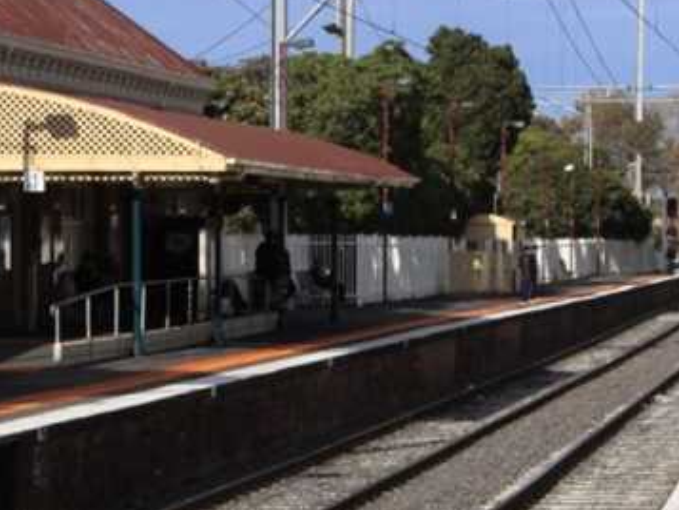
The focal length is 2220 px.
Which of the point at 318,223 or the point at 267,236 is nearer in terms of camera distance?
the point at 267,236

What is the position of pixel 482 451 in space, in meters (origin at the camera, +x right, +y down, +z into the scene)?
(1.46, 2.01, 22.74)

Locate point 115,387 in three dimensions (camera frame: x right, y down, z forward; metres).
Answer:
(-2.43, 1.43, 23.94)

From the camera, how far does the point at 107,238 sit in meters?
40.9

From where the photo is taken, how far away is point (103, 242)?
40.7 m

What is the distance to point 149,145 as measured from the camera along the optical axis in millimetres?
32051

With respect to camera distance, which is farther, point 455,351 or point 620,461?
point 455,351

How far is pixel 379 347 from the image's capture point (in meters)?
28.6

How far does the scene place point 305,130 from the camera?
6876 centimetres

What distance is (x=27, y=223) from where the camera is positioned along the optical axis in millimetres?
36666

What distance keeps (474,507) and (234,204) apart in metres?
21.3

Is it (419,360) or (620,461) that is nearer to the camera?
(620,461)

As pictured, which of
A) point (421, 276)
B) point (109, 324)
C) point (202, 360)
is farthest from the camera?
point (421, 276)

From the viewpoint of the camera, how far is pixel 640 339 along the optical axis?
4650cm

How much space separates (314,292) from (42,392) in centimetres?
2602

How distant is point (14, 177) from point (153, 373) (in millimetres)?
6908

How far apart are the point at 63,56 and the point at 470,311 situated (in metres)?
13.1

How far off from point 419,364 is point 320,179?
7154 millimetres

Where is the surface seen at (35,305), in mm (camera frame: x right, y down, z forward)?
(-5031, 834, 36561)

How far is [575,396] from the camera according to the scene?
30.5 metres

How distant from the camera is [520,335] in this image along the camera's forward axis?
129 feet

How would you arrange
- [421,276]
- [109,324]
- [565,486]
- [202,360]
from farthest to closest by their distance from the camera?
[421,276], [109,324], [202,360], [565,486]

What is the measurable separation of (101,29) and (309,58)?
27.5 m
